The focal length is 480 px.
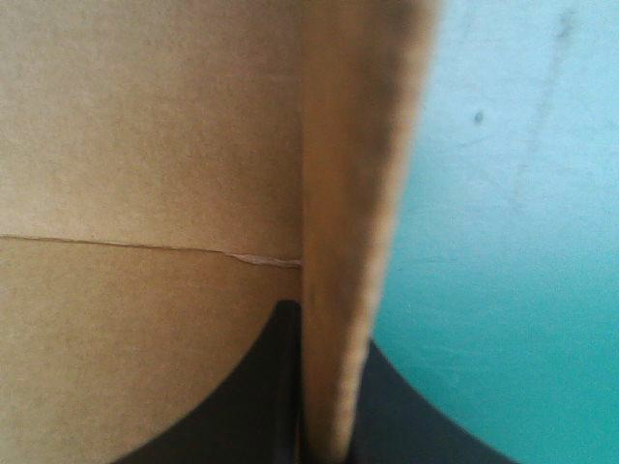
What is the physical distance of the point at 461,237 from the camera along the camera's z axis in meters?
0.174

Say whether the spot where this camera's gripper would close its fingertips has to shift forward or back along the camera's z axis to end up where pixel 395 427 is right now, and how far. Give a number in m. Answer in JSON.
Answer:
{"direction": "back", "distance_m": 0.054}

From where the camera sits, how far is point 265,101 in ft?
0.514

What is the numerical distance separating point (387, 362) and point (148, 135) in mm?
113

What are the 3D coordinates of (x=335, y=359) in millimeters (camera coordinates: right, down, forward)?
(5, 29, 91)

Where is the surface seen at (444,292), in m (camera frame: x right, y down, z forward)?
(0.052, 0.031, 0.181)

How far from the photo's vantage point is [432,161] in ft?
0.544

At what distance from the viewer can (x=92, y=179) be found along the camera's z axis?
0.545 ft

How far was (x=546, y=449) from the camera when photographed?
0.205 meters

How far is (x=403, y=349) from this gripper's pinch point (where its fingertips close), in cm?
8.0

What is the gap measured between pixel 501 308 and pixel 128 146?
0.488 feet

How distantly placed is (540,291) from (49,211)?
0.594 feet

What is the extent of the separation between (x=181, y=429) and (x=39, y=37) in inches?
5.41

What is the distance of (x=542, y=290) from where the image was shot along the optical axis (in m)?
0.181

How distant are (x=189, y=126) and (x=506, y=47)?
4.18 inches

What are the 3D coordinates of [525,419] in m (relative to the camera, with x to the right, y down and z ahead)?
(0.090, 0.087, 0.200)

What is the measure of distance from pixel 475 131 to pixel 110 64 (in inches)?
4.80

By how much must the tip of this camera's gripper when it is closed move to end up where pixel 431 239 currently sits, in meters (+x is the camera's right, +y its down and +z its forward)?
(0.044, -0.021, 0.052)

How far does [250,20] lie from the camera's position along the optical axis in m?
0.151

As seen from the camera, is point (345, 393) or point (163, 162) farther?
point (163, 162)

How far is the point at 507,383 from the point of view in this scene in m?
0.195

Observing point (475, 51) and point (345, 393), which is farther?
point (475, 51)

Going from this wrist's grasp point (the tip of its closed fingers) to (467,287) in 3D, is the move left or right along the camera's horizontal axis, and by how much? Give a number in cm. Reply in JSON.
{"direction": "right", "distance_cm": 5.9}

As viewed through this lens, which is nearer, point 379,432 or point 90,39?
point 379,432

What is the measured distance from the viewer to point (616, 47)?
154 mm
